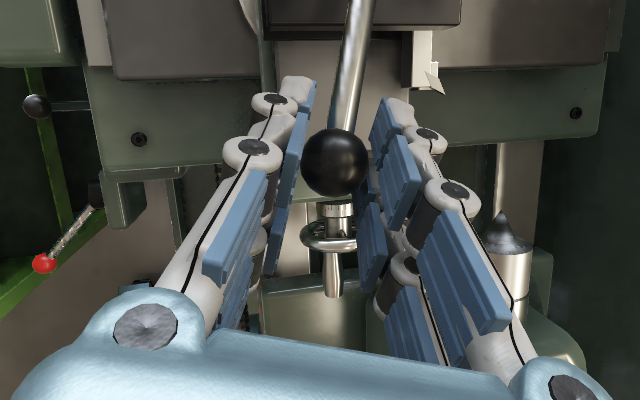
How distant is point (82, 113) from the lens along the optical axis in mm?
1042

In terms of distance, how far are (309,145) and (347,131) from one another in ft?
0.05

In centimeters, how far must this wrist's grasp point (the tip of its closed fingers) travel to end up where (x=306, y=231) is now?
18.2

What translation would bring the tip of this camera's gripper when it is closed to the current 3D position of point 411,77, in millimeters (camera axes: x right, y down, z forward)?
(53, -65, 98)

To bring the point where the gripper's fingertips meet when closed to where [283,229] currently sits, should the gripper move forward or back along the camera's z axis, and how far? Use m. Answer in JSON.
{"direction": "back", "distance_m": 0.028}

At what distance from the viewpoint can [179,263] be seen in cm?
6.6

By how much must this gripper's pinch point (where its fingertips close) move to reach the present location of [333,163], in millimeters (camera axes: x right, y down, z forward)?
(-1, 1, -10)

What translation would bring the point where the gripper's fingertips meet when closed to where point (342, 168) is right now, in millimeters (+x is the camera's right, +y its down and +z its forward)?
(2, 3, -10)

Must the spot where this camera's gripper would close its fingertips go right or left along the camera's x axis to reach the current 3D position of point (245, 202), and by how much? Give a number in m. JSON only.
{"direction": "left", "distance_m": 0.021}

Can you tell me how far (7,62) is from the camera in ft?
1.03

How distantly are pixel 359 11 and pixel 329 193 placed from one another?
77mm

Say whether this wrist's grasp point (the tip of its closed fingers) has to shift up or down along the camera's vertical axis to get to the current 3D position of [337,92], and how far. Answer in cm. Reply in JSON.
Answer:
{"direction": "up", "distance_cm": 2.9}

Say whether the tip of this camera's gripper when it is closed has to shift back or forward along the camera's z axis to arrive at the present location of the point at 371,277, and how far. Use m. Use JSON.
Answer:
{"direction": "back", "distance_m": 0.024}

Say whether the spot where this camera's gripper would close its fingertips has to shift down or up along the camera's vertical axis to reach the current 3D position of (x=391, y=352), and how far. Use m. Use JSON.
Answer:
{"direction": "down", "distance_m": 0.057}

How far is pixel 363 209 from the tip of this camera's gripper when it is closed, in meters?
0.02

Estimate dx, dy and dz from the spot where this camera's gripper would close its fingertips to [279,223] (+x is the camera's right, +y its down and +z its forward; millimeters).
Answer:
(-19, 21, -29)

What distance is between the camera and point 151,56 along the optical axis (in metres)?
0.30

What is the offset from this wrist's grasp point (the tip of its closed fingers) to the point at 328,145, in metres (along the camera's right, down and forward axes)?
(-0.003, -0.006, -0.009)

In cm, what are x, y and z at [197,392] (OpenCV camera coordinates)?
(-1.4, 2.2, 4.3)
